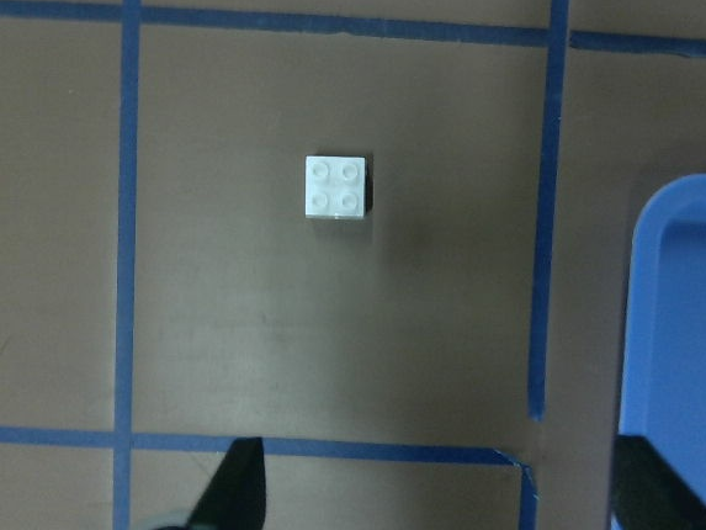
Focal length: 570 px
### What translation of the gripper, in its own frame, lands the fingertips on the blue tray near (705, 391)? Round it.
17 centimeters to the right, 5 centimeters down, 17 centimeters forward

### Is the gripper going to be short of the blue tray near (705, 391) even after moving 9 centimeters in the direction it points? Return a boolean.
True

